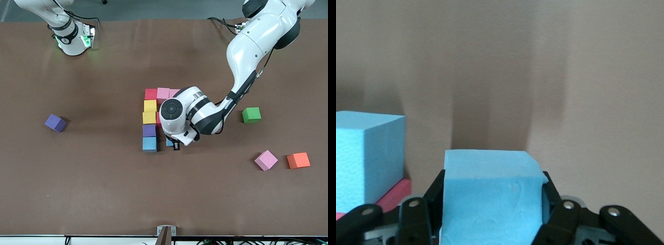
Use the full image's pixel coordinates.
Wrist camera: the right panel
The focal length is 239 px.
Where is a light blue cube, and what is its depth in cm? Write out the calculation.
Position in the image: (489, 196)
Edge pixels: (443, 197), (549, 197)
Span in pixels = 549 - 443 = 106 px
Actual span ≈ 5.5 cm
Depth = focal length * actual span / span in pixels = 239 * 5.5 / 106 = 12.4 cm
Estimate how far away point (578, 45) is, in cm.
20.8
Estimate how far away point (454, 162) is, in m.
0.144
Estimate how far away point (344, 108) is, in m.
0.216
